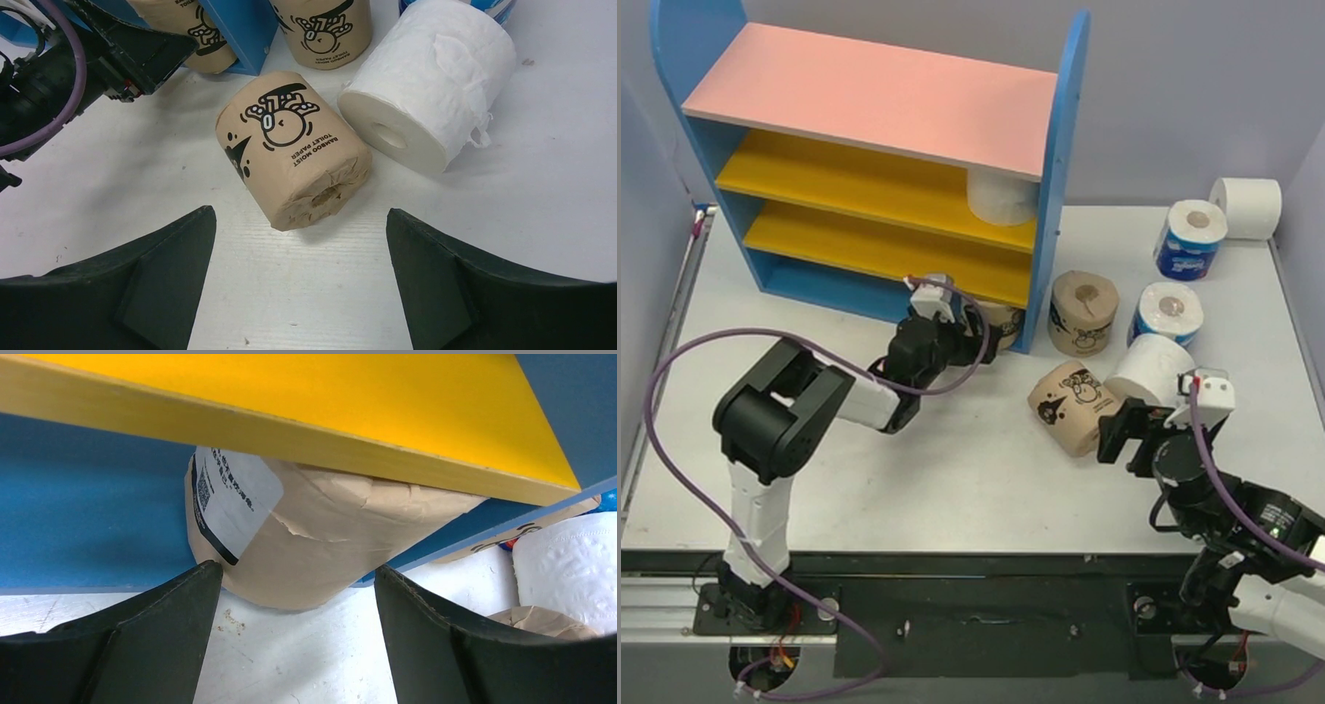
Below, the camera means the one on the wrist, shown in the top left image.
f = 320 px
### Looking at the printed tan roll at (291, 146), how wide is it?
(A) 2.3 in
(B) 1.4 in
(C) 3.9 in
C

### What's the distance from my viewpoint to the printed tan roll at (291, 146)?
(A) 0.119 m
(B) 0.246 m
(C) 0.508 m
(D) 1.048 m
B

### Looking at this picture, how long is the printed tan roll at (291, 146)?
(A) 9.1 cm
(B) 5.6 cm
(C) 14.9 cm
C

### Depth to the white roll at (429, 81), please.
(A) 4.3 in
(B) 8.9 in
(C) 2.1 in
B

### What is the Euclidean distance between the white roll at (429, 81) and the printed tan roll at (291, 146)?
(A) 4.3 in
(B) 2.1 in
A

